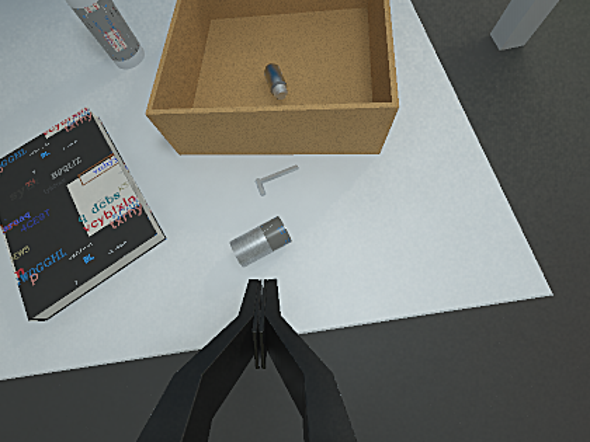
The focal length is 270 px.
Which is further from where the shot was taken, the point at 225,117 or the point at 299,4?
the point at 299,4

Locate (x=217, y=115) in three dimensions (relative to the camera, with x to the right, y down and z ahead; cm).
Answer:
(-8.5, -11.3, 28.6)

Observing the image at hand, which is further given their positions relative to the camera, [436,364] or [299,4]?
[436,364]

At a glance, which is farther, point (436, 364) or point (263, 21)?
point (436, 364)

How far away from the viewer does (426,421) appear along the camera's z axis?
0.816m

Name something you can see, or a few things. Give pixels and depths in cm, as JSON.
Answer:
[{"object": "battery", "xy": [260, 242], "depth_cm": 28.4}, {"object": "bottle", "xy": [93, 7], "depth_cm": 34.0}, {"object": "plug", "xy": [276, 80], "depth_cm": 36.0}, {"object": "bin", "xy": [288, 30], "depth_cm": 42.3}, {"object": "book", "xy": [69, 213], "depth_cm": 32.0}, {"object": "hex key", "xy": [271, 177], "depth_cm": 33.7}]

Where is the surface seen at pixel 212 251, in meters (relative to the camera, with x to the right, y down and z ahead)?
(-0.099, 0.037, 0.317)

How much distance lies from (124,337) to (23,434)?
1079 mm

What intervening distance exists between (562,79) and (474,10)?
1.650 feet

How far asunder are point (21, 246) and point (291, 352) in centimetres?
39.5

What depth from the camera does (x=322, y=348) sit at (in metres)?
0.891

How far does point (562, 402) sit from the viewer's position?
817 mm

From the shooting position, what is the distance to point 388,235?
31.2 centimetres

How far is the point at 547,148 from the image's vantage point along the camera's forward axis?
3.515 ft

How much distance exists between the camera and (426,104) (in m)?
0.365

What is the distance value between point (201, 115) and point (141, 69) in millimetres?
241

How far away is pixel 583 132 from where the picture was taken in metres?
1.082

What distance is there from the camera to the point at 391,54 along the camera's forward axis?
0.951 feet
